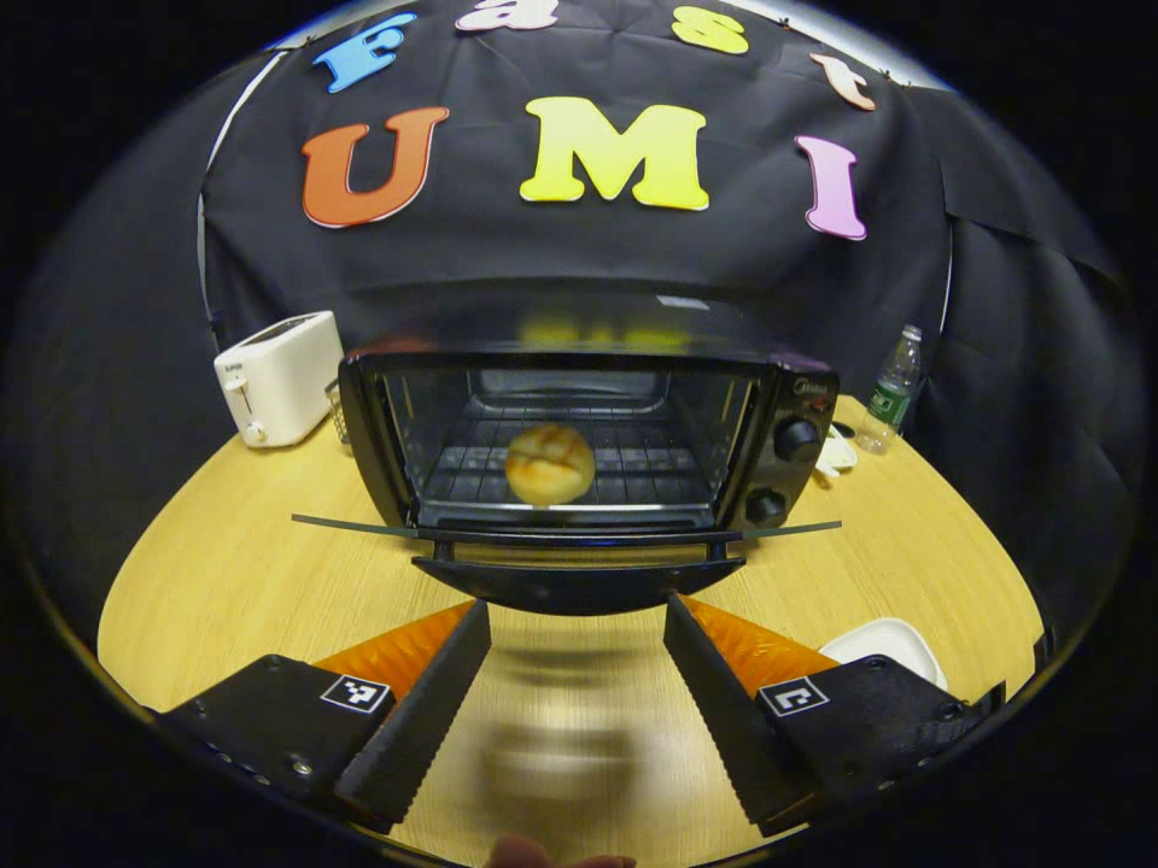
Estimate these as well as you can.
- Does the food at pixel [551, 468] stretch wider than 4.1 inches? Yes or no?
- no
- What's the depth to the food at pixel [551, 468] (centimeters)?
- It's about 26.4 centimeters away.
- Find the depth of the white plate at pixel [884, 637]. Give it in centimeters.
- The depth is 19.9 centimeters.
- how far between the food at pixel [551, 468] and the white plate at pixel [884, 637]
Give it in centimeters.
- I'd say 30.9 centimeters.
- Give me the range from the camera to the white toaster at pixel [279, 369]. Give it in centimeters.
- I'd estimate 35.7 centimeters.
